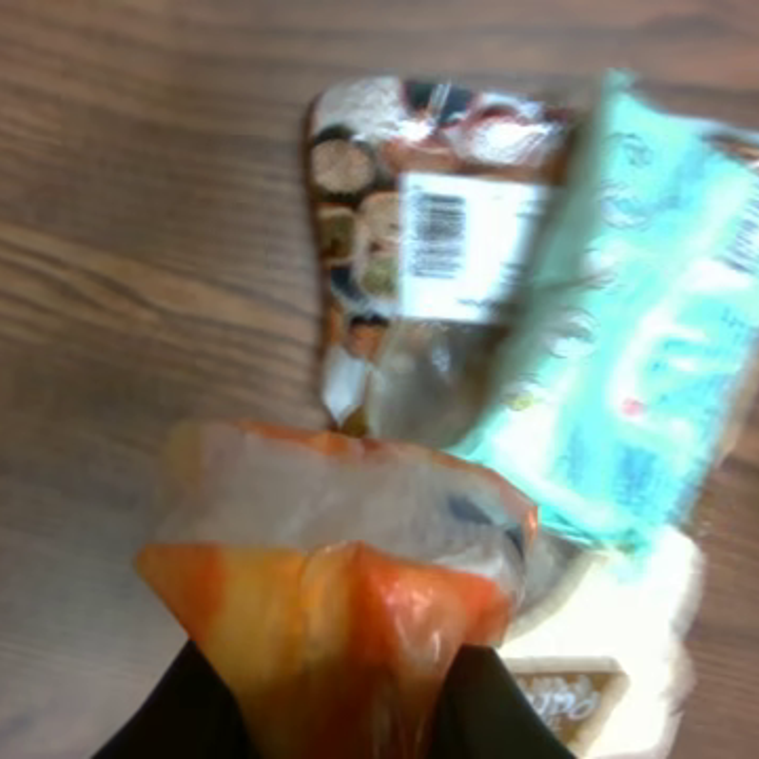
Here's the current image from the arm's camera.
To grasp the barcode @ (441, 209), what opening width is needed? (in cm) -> 1.4 cm
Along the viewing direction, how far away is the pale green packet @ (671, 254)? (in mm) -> 174 mm
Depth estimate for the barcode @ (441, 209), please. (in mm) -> 187 mm
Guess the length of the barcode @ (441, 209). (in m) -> 0.022 m
